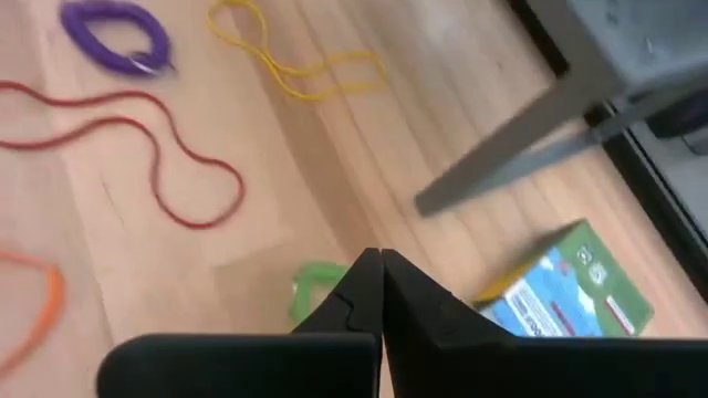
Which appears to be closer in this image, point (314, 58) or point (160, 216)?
point (160, 216)

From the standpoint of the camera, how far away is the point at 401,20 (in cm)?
29.3

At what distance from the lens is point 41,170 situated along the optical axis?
0.17 metres

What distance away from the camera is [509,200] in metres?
0.26

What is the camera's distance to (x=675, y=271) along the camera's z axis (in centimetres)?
28.8

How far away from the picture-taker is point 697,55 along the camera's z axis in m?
0.13

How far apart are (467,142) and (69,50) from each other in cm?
25.4

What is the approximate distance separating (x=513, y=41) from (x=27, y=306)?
396mm

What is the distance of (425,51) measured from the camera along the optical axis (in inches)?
11.37

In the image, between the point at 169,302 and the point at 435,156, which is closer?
the point at 169,302

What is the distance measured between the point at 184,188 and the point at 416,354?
0.523ft

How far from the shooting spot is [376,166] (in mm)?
231

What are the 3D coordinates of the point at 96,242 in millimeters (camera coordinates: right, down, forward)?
(-118, 19, 165)

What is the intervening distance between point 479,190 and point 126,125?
0.723ft

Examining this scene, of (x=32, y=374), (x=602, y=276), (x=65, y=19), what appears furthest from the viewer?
(x=602, y=276)

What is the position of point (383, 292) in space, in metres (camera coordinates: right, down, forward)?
(0.007, 0.020, 0.078)

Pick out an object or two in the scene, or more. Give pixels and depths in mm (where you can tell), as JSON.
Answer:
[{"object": "green band", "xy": [315, 281]}, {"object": "green-white box", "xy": [564, 293], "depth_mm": 207}]

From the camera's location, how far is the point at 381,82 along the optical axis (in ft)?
0.85
